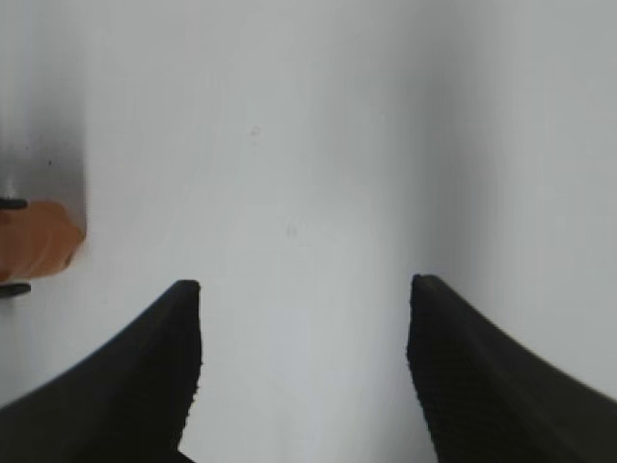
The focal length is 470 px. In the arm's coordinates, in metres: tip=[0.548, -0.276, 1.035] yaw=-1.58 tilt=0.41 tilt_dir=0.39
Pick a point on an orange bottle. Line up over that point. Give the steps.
Orange bottle: pixel (34, 240)
Spot straight below the gripper: (354, 229)
Error right in the image ≈ -0.227 m
Error up in the image ≈ -0.004 m
Image right, in the arm's axes = (cos(yaw), sin(yaw)) = (cos(-1.58), sin(-1.58)) = (-0.009, -1.000)
Image up, in the arm's axes = (-sin(yaw), cos(yaw)) = (1.000, -0.009)
Move = error right * image right + error up * image up = -0.227 * (-0.009, -1.000) + (-0.004) * (1.000, -0.009) = (-0.002, 0.227) m
Goal = tip + move = (0.548, -0.276) + (-0.002, 0.227) = (0.546, -0.049) m
Distance to move = sqrt((-0.002)^2 + 0.227^2) = 0.227 m
Lined up already (within 0.02 m)? 0.227 >= 0.02, so no
